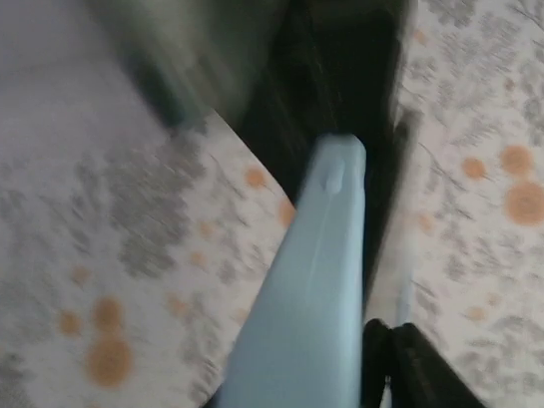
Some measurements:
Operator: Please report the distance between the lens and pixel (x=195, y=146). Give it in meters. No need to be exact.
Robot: approximately 0.44 m
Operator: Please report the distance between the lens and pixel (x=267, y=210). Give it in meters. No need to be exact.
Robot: approximately 0.41 m
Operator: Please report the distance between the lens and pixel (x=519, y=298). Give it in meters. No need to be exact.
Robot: approximately 0.34 m
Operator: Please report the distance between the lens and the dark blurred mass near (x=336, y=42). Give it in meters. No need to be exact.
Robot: approximately 0.09 m
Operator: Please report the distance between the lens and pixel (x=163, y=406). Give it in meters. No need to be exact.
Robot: approximately 0.40 m
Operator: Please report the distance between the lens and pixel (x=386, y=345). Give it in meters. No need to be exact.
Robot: approximately 0.09 m
